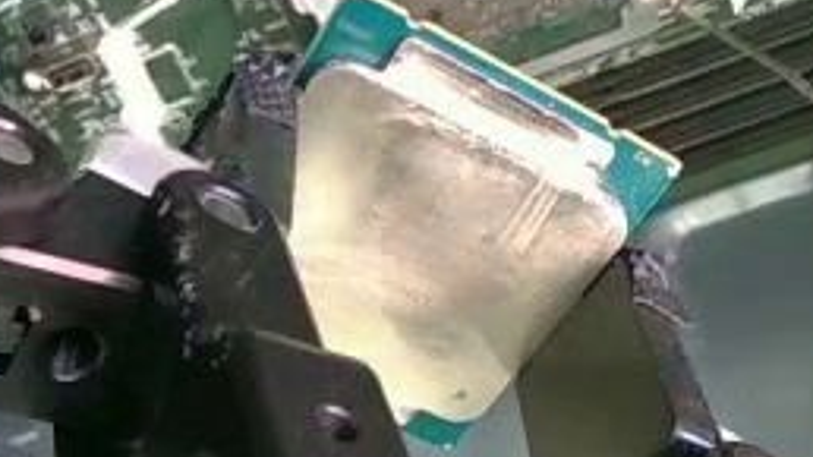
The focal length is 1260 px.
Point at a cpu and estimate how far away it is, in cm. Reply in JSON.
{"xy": [452, 256], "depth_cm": 14.7}
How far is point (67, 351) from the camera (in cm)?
11.1
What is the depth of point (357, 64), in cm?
14.0
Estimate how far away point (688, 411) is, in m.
0.12
